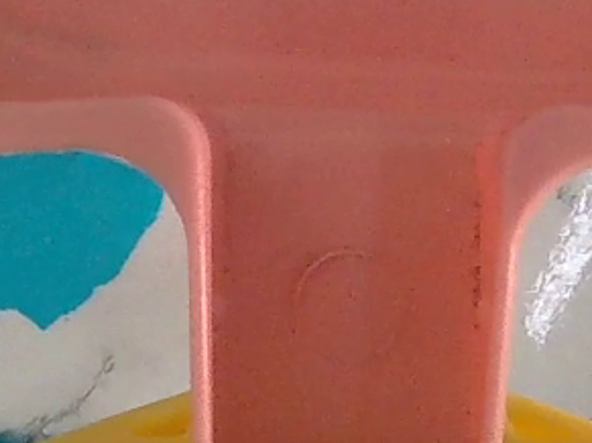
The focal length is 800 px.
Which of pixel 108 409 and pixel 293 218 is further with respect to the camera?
pixel 108 409

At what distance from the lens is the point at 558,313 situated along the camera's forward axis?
0.455 feet

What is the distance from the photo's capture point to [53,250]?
5.39 inches

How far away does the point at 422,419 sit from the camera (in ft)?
0.208

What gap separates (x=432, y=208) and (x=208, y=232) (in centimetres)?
1.7

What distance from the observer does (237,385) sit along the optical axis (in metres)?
0.063

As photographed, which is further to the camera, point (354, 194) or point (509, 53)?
point (509, 53)

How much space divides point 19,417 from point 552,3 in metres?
0.120

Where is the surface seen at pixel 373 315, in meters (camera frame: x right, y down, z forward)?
(0.006, 0.007, 0.062)

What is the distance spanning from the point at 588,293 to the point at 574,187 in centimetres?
2.1

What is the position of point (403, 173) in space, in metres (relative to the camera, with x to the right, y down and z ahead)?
(0.008, -0.004, 0.060)

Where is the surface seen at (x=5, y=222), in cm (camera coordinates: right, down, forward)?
(-4.8, 0.0, 13.5)

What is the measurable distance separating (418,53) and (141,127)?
0.054m

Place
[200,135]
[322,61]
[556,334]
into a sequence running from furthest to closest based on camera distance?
[556,334]
[322,61]
[200,135]

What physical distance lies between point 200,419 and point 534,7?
0.070 metres

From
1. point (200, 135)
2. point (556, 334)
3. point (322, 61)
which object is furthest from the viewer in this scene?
point (556, 334)

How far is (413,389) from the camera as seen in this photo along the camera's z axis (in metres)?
0.063

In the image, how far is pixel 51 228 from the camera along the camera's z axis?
0.135 meters

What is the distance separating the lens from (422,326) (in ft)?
0.204

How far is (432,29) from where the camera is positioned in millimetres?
103

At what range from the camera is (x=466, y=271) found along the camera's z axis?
6.1 cm

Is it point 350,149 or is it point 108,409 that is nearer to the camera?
point 350,149

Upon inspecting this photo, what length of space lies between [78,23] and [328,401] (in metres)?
0.065
